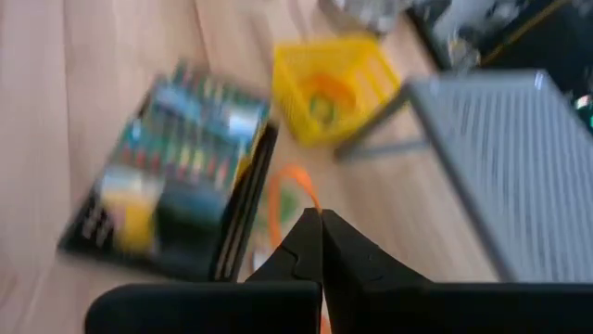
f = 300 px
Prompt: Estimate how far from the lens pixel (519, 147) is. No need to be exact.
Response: Close to 10 in.

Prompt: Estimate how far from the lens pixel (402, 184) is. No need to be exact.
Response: Close to 15 in.

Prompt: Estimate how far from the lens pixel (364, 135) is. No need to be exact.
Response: Close to 12 in.

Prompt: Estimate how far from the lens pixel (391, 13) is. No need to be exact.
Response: Close to 18 in.

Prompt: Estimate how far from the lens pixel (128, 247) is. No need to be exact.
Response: Close to 8 in.

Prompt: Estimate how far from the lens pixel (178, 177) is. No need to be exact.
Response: Close to 7 in.

